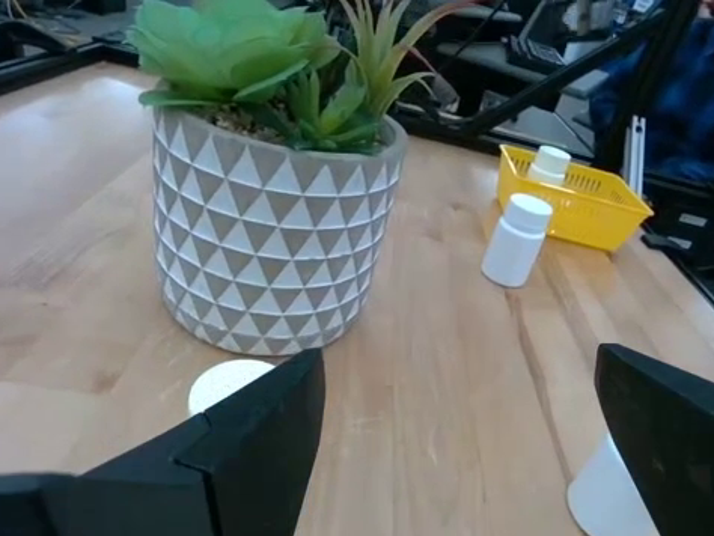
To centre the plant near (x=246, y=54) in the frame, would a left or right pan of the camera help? left
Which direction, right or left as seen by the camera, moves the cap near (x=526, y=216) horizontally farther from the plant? right
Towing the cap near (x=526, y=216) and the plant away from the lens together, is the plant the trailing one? yes
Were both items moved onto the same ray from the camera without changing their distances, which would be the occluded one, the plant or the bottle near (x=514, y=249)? the bottle
